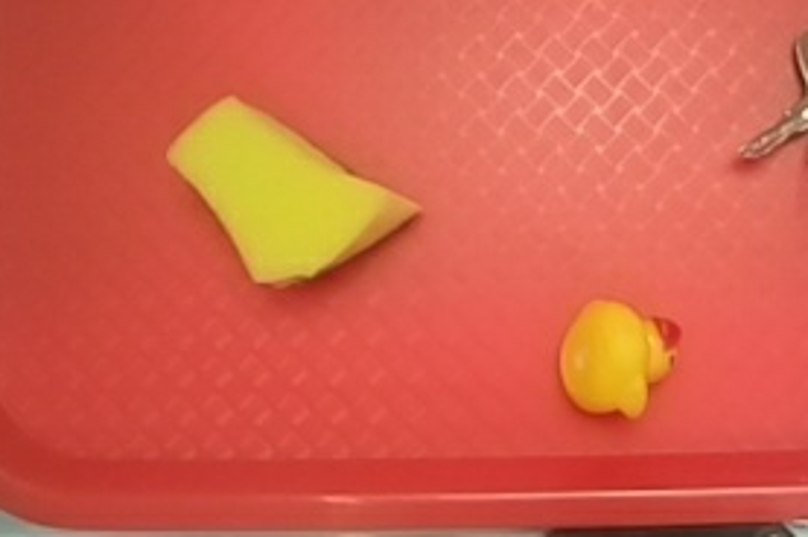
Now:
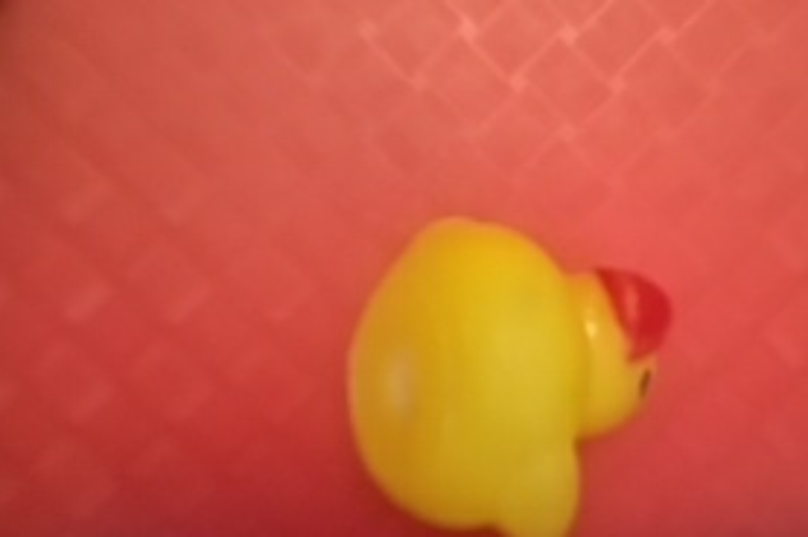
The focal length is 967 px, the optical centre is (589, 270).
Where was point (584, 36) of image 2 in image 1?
[646, 227]
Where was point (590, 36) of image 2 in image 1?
[649, 227]
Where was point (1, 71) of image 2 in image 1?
[422, 247]
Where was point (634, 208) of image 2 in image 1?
[668, 294]
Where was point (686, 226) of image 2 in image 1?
[690, 301]
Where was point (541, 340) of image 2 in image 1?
[632, 341]
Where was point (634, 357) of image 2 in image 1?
[666, 349]
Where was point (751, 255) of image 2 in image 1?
[717, 312]
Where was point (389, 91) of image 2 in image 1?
[570, 251]
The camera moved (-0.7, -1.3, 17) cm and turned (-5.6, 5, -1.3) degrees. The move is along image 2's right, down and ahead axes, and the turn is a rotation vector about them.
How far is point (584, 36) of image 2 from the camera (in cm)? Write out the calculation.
In image 1: (646, 227)
Lens distortion: small
Without the rotation = (646, 227) rotated by (5.6, -5, 1.3) degrees = (564, 132)
Disparity in y = 132 − 36 = 96 px
Pixels from centre = 132 − 270 = -138 px
Depth = (focal length × move down − pixels from centre × move ahead) / disparity = (967 × (-1.3) − (-138) × 17) / 96 = (-1257.1 − (-2346)) / 96 = 1088.9 / 96 = 11.3 cm
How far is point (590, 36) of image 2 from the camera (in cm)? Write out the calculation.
In image 1: (649, 227)
Lens distortion: small
Without the rotation = (649, 227) rotated by (5.6, -5, 1.3) degrees = (567, 132)
Disparity in y = 132 − 36 = 96 px
Pixels from centre = 132 − 270 = -138 px
Depth = (focal length × move down − pixels from centre × move ahead) / disparity = (967 × (-1.3) − (-138) × 17) / 96 = (-1257.1 − (-2346)) / 96 = 1088.9 / 96 = 11.3 cm
